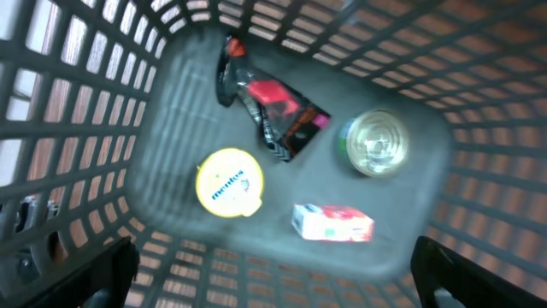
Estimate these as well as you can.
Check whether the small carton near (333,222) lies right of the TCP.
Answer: yep
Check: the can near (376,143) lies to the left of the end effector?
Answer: nope
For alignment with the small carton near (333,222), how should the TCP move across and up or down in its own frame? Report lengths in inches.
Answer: right by 2 in / down by 5 in
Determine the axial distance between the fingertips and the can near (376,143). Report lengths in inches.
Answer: 8 in
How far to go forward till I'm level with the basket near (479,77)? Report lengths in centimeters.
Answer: 17 cm
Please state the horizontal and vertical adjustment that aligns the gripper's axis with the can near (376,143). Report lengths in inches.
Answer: right by 4 in / down by 2 in
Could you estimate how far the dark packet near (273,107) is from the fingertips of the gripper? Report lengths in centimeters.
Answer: 21 cm
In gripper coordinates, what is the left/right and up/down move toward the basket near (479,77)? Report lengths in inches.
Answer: right by 7 in / up by 1 in
